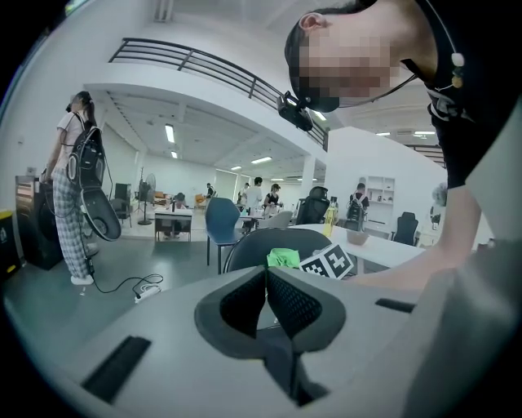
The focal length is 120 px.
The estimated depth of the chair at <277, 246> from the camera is 1.2 feet.
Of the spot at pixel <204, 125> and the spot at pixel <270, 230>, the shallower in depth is the spot at pixel <270, 230>.
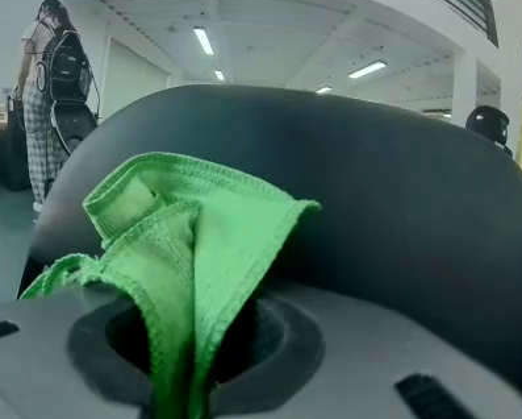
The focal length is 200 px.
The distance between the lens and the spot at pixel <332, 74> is 13.6 feet.
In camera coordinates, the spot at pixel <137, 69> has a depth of 10.2 feet.
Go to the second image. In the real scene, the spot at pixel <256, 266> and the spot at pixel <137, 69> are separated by 16.7 feet, point to point.
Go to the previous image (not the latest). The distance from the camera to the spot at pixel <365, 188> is 8.3 feet.
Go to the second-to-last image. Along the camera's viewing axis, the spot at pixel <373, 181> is 7.9 feet out.
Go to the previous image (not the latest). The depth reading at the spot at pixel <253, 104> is 6.4 feet.
